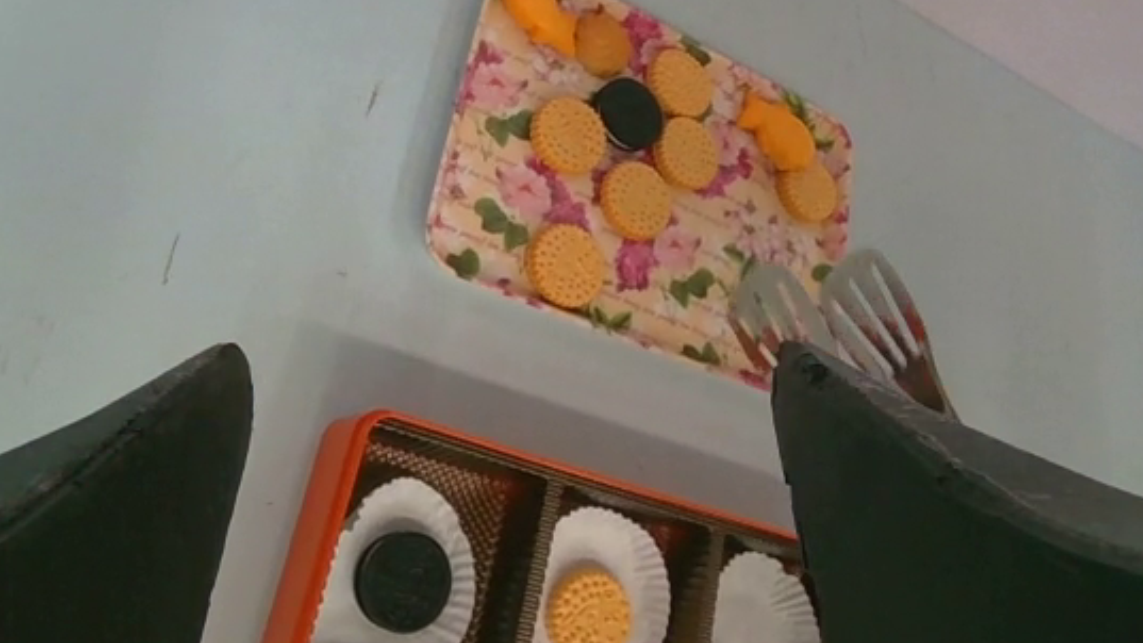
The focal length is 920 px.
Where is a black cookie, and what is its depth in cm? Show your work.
Location: (399, 578)
Opposite edges: (387, 629), (419, 532)
Apparent span = sqrt((419 - 387)**2 + (629 - 532)**2) = 102 px
Physical span ~ 4.6 cm
Depth = focal length * physical span / apparent span = 920 * 4.6 / 102 = 41.5 cm
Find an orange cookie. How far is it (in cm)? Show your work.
Location: (631, 194)
Opposite edges: (634, 162), (634, 239)
Apparent span = 239 - 162 = 77 px
Physical span ~ 4.7 cm
Depth = focal length * physical span / apparent span = 920 * 4.7 / 77 = 56.2 cm
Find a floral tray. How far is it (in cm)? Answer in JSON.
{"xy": [505, 196], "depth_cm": 52.3}
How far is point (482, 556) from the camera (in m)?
0.46
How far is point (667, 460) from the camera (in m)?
0.54
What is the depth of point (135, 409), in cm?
11.1
